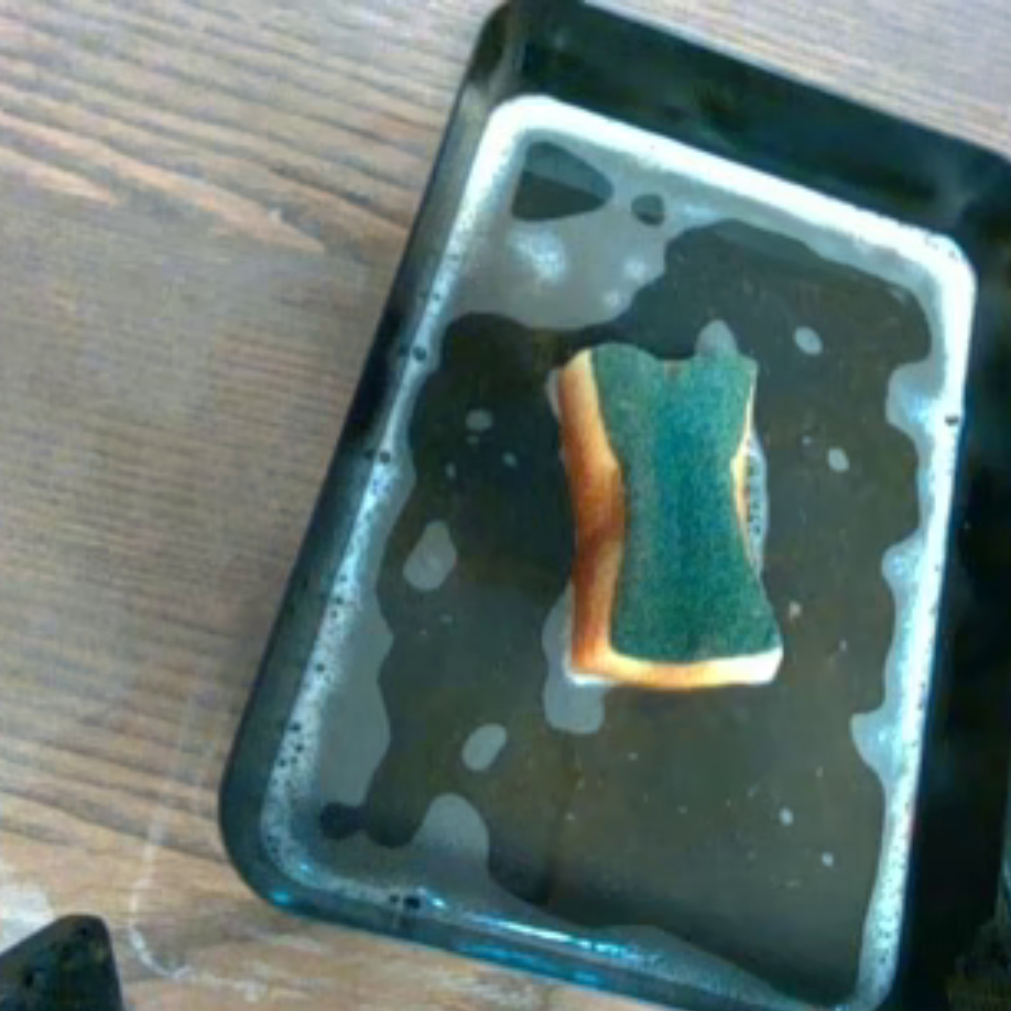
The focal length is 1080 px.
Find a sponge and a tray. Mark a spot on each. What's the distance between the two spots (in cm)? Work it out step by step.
Sponge: at (675, 616), depth ≈ 27.7 cm
Tray: at (711, 854), depth ≈ 28.7 cm
Difference in the image plane ≈ 6.5 cm
Depth difference = 28.7 − 27.7 = 1.0 cm
Straight-line distance = √(difference in the image plane² + depth difference²) = √(6.5² + 1.0²) = 6.6 cm
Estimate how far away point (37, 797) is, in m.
0.262
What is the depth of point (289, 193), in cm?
32.5
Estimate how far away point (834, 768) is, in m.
0.301
